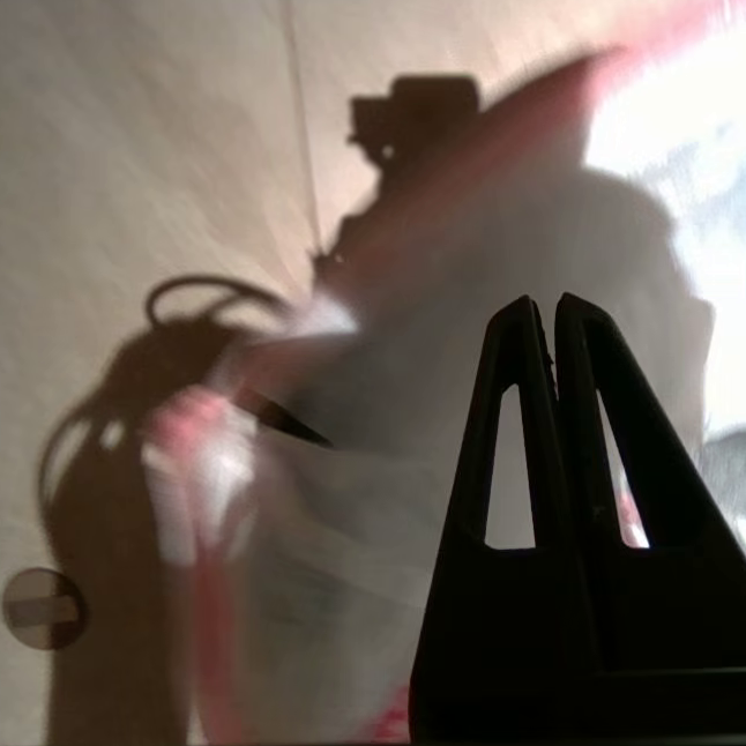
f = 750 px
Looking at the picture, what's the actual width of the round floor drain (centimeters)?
5.8
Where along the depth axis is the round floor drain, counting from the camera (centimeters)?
50.1
